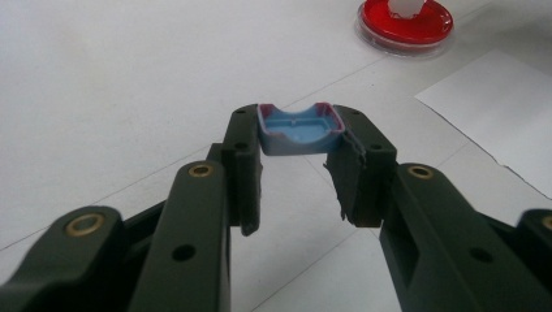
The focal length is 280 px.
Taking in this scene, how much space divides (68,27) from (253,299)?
0.889 ft

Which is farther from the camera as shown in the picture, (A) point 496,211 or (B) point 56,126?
(B) point 56,126

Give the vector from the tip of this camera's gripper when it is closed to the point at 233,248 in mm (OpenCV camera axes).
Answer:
(-26, 51, 34)

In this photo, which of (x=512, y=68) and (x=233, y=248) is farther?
(x=512, y=68)

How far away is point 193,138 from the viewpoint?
180mm

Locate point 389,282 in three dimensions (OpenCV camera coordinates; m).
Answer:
(0.054, 0.060, 0.134)

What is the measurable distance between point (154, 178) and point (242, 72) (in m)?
0.105

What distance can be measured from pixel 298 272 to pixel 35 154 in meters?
0.170

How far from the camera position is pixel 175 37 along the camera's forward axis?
0.241 metres

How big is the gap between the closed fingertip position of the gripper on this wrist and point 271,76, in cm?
12.2

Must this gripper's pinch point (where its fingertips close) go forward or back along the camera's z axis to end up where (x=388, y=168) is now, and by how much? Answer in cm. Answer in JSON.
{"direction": "back", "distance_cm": 2.5}

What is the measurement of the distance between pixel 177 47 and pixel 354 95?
0.486 ft

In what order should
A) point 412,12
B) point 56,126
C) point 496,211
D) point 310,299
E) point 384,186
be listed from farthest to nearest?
point 412,12, point 56,126, point 496,211, point 310,299, point 384,186

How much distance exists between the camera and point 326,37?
245 millimetres

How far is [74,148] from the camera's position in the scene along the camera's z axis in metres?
0.173

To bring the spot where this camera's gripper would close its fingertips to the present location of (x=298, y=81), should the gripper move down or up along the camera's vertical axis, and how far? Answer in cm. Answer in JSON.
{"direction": "up", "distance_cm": 5.2}

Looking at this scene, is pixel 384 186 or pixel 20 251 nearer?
pixel 384 186

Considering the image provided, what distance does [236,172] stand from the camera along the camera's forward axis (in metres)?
0.082

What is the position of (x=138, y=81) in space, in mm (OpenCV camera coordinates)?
(-102, -56, 208)

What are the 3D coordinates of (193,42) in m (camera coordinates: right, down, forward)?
(-0.070, -0.096, 0.237)

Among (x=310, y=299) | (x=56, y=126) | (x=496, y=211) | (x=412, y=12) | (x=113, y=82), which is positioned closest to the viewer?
(x=310, y=299)

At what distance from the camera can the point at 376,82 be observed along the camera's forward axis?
0.699ft

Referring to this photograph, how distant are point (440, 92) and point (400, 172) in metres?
0.166

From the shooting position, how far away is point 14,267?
127mm

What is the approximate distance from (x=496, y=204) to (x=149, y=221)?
0.179m

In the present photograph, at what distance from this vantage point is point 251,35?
0.800 ft

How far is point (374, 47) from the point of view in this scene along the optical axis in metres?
0.238
